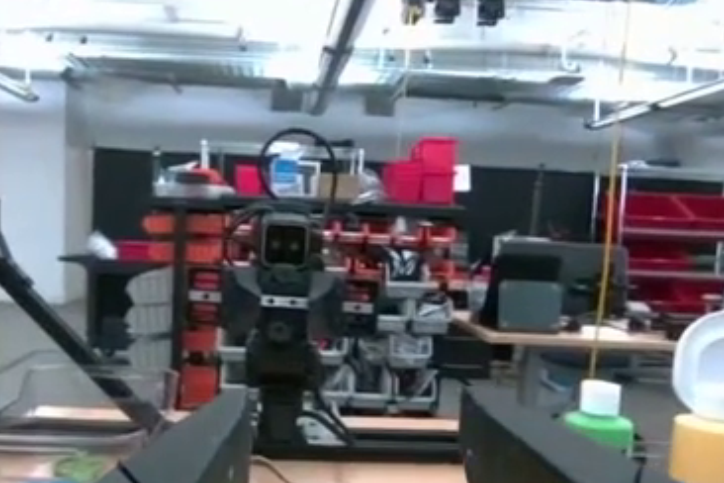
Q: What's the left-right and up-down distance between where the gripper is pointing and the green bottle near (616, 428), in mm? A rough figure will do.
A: Right: 229 mm, down: 197 mm.
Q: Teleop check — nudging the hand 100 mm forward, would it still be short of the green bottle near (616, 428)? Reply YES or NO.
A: YES.
